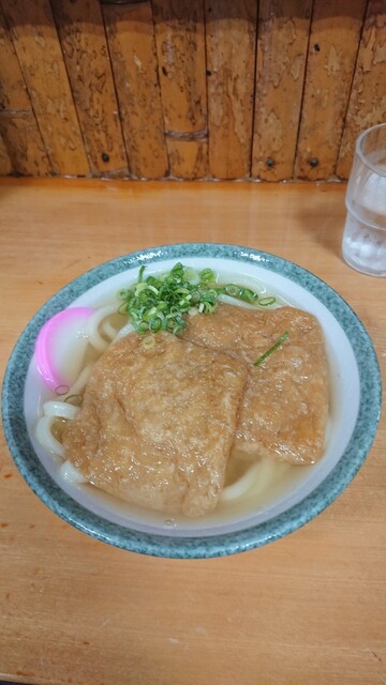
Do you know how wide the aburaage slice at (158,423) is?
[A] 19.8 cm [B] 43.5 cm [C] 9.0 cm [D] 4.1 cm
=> C
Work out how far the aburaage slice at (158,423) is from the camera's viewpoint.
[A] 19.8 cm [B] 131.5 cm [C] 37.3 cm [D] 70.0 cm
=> C
